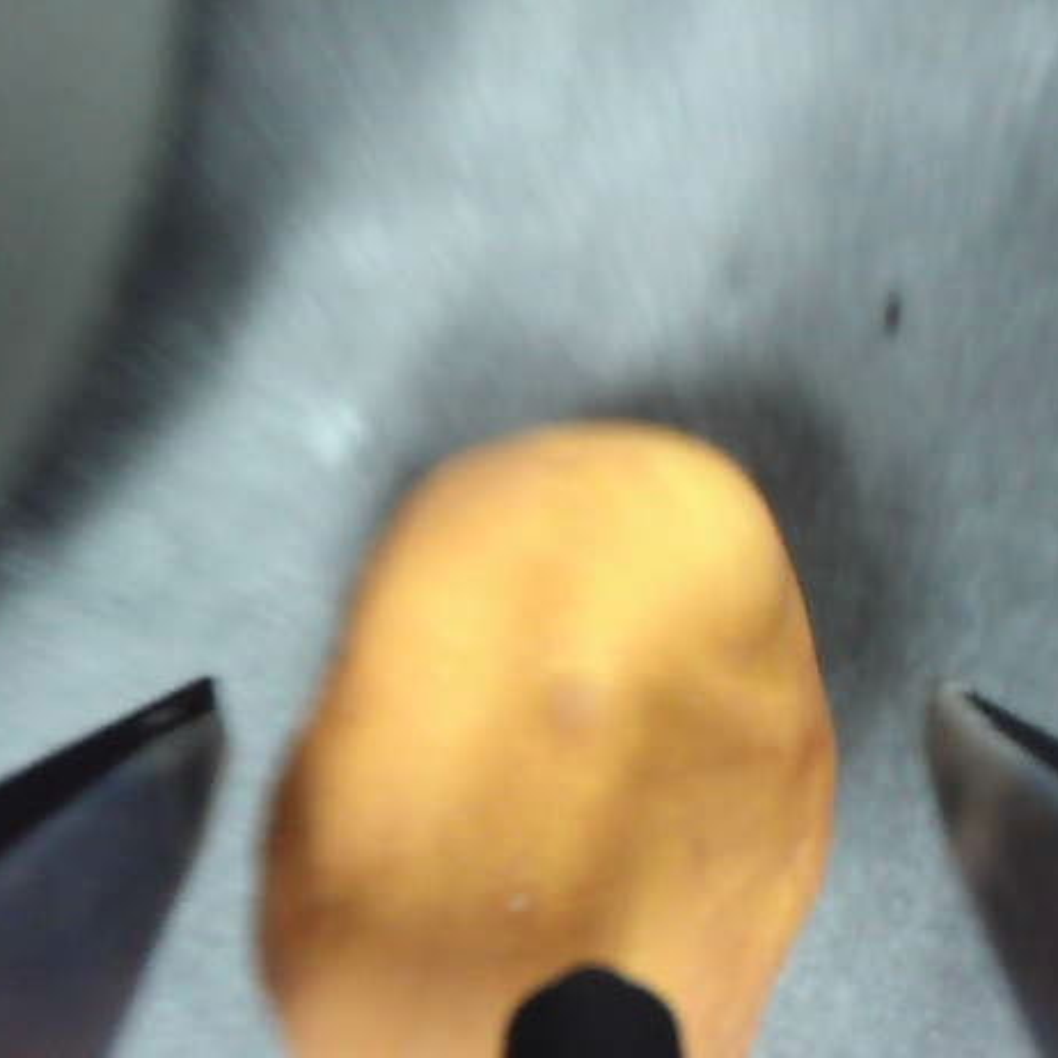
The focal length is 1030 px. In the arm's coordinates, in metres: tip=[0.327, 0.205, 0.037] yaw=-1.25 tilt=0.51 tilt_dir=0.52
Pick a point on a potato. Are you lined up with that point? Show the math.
Potato: at (562, 736)
Going straight down, the gripper lands at: (576, 704)
Gap right in the image ≈ 0.002 m
Gap up in the image ≈ -0.001 m
Image right, in the arm's axes = (cos(yaw), sin(yaw)) = (cos(-1.25), sin(-1.25)) = (0.315, -0.949)
Image up, in the arm's axes = (-sin(yaw), cos(yaw)) = (0.949, 0.315)
Move = gap right × image right + gap up × image up = 0.002 × (0.315, -0.949) + (-0.001) × (0.949, 0.315) = (0.000, -0.002) m
Target = tip + move = (0.327, 0.205) + (0.000, -0.002) = (0.327, 0.203) m
Length of the move = √(0.000² + (-0.002)²) = 0.002 m
Lined up (within 0.02 m)? 0.002 < 0.02, so yes
